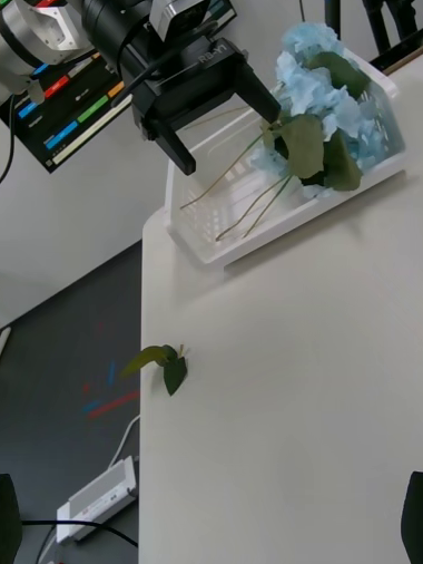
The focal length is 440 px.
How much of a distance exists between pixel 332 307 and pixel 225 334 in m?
0.153

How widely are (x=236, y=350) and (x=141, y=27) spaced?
38.2 cm

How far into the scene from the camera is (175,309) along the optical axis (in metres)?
0.721

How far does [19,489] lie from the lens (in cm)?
188.2

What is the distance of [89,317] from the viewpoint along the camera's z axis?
2.580 meters

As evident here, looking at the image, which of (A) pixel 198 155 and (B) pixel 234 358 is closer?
(B) pixel 234 358

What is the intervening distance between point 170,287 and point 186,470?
0.349m

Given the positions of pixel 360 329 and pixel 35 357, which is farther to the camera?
pixel 35 357

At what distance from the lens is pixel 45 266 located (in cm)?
290.4

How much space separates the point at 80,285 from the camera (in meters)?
2.959

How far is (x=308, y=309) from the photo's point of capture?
54.9cm

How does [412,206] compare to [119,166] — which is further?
[119,166]

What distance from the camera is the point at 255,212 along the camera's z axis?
758 millimetres

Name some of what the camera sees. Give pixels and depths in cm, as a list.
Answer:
- blue flowers (322, 79): 61.1 cm

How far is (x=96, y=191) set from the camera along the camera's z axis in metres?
2.596

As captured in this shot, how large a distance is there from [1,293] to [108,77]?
1.841 metres

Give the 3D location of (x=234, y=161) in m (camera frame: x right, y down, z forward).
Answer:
(0.044, -0.234, 0.841)

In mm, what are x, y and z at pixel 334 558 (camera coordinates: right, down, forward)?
(98, 221, 354)
